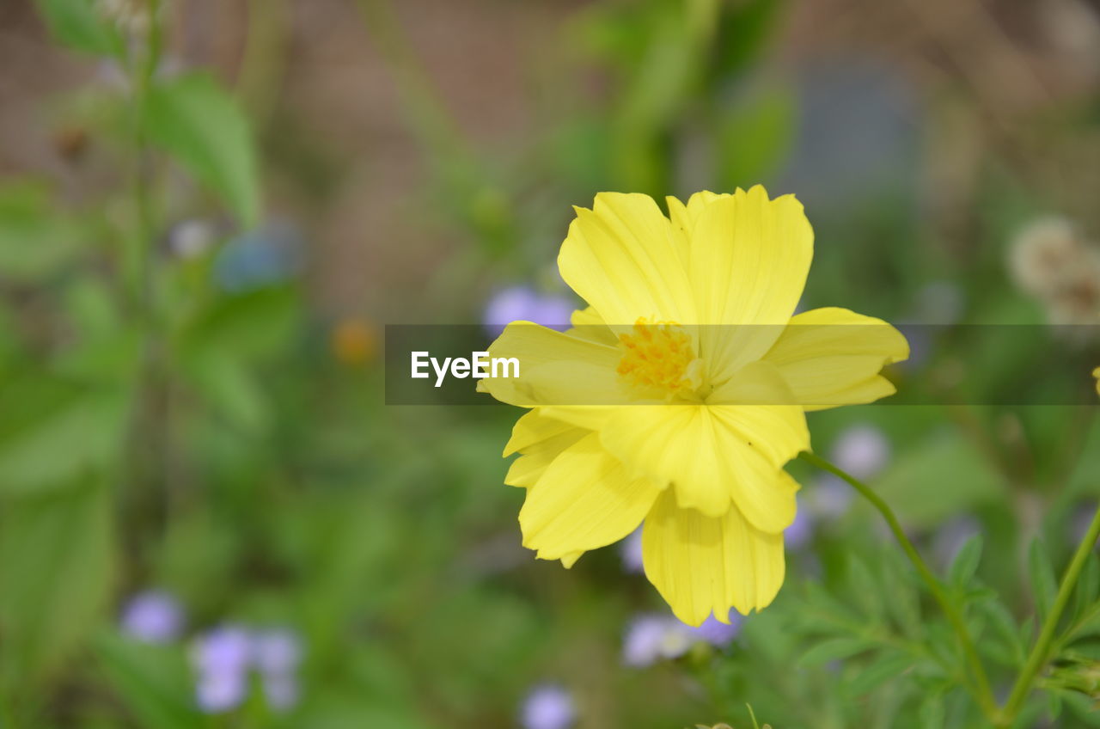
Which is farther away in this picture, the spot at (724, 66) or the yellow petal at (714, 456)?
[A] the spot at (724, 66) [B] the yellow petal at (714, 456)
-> A
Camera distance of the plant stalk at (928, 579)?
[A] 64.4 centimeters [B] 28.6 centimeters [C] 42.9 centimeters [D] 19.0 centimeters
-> D
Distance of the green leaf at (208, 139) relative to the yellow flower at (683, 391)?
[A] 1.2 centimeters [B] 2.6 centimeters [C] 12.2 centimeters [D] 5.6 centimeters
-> C
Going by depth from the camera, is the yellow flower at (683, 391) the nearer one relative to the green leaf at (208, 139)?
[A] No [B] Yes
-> B
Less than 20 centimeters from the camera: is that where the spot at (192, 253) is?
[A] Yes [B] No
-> B
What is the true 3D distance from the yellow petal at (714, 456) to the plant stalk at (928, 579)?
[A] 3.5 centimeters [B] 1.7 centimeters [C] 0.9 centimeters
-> A
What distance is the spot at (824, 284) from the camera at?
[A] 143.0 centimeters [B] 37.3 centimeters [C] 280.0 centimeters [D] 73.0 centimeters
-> B
